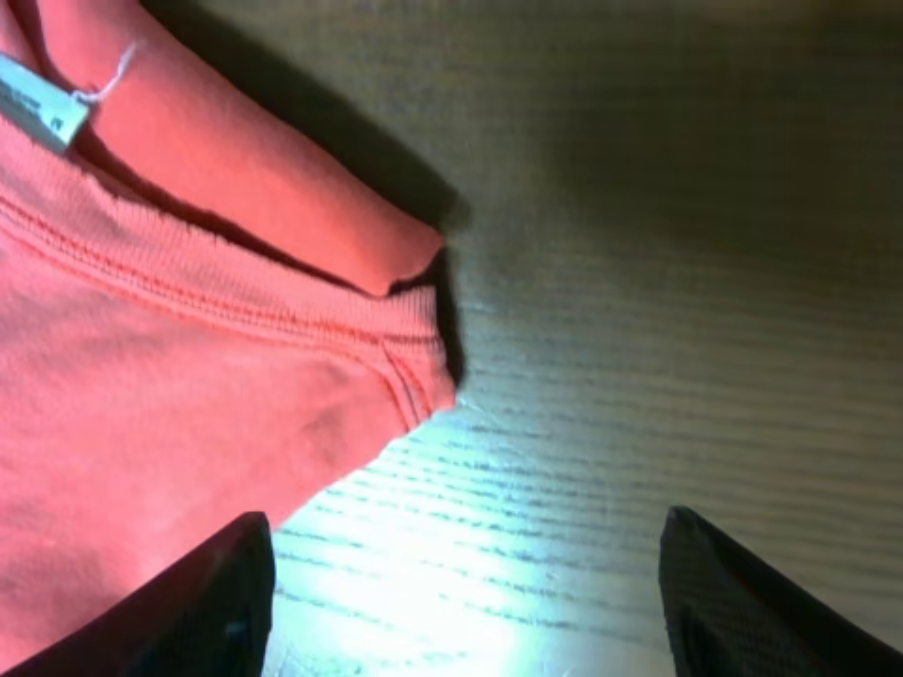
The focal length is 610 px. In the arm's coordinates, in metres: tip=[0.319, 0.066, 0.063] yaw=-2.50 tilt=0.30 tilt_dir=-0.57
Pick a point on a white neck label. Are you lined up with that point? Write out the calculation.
White neck label: at (29, 98)
Going straight down, the gripper lands at: (493, 424)
Error right in the image ≈ -0.116 m
Error up in the image ≈ 0.085 m
Image right, in the arm's axes = (cos(yaw), sin(yaw)) = (cos(-2.50), sin(-2.50)) = (-0.801, -0.598)
Image up, in the arm's axes = (-sin(yaw), cos(yaw)) = (0.598, -0.801)
Move = error right × image right + error up × image up = -0.116 × (-0.801, -0.598) + 0.085 × (0.598, -0.801) = (0.144, 0.001) m
Goal = tip + move = (0.319, 0.066) + (0.144, 0.001) = (0.463, 0.067) m
Length of the move = √(0.144² + 0.001²) = 0.144 m
Lined up (within 0.02 m)? 0.144 ≥ 0.02, so no
